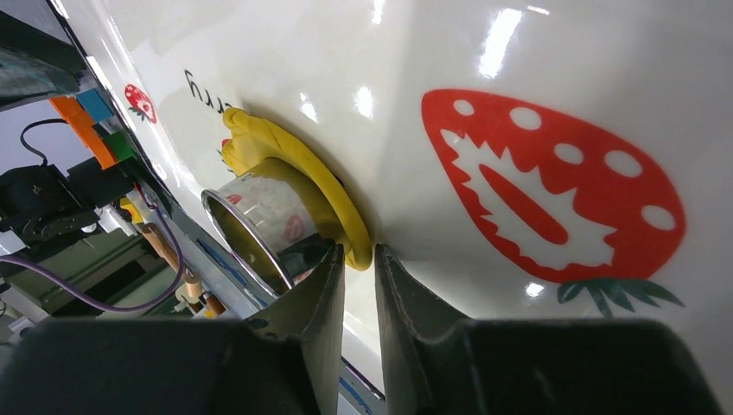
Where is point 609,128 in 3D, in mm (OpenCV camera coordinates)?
(43, -14, 65)

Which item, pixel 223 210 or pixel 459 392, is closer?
pixel 459 392

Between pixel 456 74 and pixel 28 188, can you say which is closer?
pixel 456 74

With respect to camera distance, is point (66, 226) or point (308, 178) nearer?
point (308, 178)

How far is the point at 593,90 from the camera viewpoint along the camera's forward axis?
0.063 metres

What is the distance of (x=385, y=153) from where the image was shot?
0.112m

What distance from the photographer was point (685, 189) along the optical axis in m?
0.063

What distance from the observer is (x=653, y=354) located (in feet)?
0.107

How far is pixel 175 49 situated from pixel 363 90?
121 millimetres

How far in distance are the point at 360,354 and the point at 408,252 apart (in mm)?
160

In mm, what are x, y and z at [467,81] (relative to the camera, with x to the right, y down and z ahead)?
(22, -27, 79)

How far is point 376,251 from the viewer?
0.460 feet

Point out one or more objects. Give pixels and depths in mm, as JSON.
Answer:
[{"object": "cutter", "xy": [254, 225], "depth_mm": 130}]

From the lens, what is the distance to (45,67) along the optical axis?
8.81 inches

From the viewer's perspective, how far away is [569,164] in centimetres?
7.4

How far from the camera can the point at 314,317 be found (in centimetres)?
7.7

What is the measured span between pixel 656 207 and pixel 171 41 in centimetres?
19.2

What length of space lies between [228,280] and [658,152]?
516 mm
